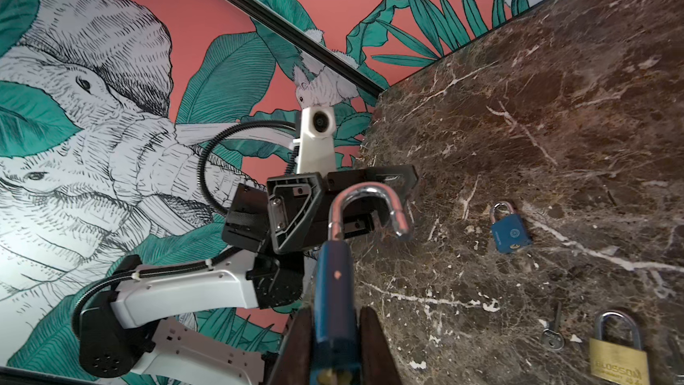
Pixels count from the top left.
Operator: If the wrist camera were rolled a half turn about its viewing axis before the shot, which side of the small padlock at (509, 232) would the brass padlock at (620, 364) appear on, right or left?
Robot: left
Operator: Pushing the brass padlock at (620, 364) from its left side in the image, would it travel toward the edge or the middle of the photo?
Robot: the edge
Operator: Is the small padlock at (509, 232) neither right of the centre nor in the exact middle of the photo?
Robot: no
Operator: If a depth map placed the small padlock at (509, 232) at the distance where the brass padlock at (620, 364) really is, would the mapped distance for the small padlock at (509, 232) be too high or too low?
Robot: too low
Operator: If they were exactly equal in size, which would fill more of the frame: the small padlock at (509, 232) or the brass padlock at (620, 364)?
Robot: the brass padlock
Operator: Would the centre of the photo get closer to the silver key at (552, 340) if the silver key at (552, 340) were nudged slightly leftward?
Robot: yes
